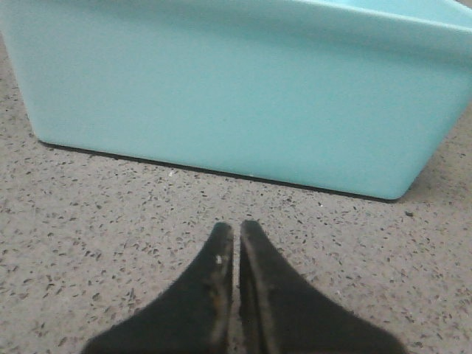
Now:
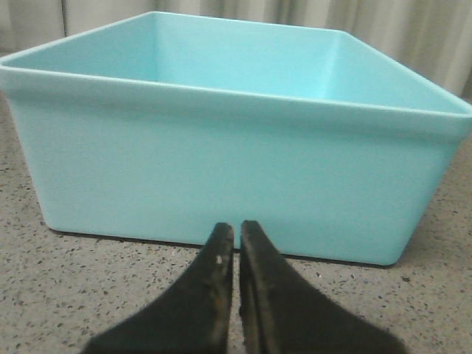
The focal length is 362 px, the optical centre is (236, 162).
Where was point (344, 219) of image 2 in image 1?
[354, 148]
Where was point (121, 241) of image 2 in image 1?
[115, 158]
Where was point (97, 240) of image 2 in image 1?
[90, 156]
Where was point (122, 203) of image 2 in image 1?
[117, 116]
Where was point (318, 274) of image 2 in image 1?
[319, 204]
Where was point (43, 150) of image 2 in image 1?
[28, 48]
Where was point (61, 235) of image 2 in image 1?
[51, 148]
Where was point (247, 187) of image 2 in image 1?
[254, 107]
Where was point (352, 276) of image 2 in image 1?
[354, 207]
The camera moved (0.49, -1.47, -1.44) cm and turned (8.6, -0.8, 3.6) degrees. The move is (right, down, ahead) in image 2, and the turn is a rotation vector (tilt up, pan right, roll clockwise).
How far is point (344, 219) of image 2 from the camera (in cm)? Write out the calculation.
Match in image 1: (354, 148)
Lens distortion: small
Corrected for the turn = (354, 148) rotated by (-8.6, 0.8, -3.6) degrees = (361, 195)
Parallax in y = 195 - 219 = -24 px
Pixels from centre = 195 - 162 = 33 px
Depth = (focal length * move down - pixels from centre * move ahead) / parallax = (362 * (-1.47) - 33 * (-1.44)) / (-24) = (-532.14 - (-47.52)) / (-24) = -484.62 / (-24) = 20.2 cm
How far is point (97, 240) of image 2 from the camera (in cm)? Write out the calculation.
Match in image 1: (90, 156)
Lens distortion: small
Corrected for the turn = (90, 156) rotated by (-8.6, 0.8, -3.6) degrees = (96, 220)
Parallax in y = 220 - 240 = -20 px
Pixels from centre = 220 - 162 = 58 px
Depth = (focal length * move down - pixels from centre * move ahead) / parallax = (362 * (-1.47) - 58 * (-1.44)) / (-20) = (-532.14 - (-83.52)) / (-20) = -448.62 / (-20) = 22.4 cm
